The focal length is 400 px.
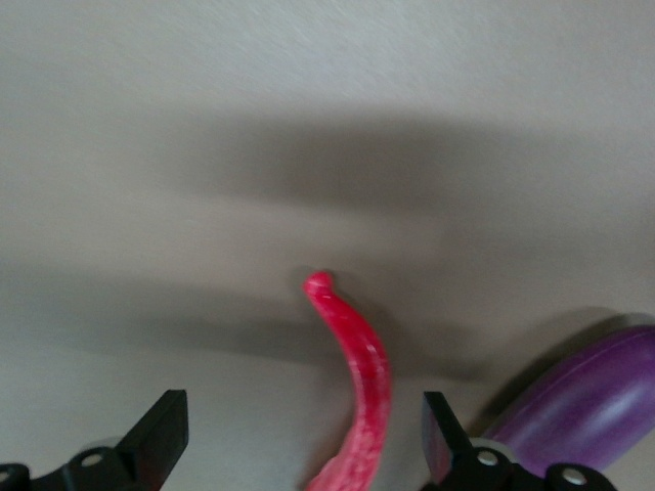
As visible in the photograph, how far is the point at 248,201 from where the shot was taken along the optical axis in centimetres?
16.3

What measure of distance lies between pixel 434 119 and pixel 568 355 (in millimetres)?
125

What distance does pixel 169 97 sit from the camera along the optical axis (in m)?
0.150

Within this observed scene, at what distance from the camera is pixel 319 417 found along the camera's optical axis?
20.5 centimetres

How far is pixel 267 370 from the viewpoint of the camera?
0.642 ft

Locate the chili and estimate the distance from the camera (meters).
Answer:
(357, 380), 0.179 meters

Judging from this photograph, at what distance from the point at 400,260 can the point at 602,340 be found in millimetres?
93

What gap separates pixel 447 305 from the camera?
175 mm

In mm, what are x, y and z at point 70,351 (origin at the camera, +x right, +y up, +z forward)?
(-132, -52, 199)

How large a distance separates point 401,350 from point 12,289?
18.7cm

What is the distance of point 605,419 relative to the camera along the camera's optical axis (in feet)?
0.493

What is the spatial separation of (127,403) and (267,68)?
0.184 m

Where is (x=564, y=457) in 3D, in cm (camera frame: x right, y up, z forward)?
(9.3, -8.3, 15.7)

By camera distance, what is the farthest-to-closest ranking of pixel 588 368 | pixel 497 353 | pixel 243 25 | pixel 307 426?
pixel 307 426 → pixel 497 353 → pixel 588 368 → pixel 243 25

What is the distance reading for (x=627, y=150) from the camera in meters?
0.146

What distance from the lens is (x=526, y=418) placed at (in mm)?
167

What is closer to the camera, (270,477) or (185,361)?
(185,361)

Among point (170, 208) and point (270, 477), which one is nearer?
point (170, 208)
